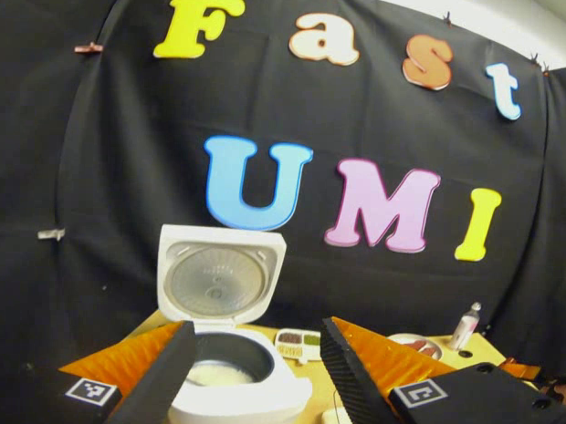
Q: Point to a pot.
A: (217, 375)
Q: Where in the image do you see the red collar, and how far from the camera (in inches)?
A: I can't tell, because I don't see any red collar.
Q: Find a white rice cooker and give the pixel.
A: (239, 404)
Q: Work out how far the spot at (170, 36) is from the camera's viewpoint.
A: ~30.8 inches.
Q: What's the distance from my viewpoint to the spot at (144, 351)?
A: ~4.2 inches.
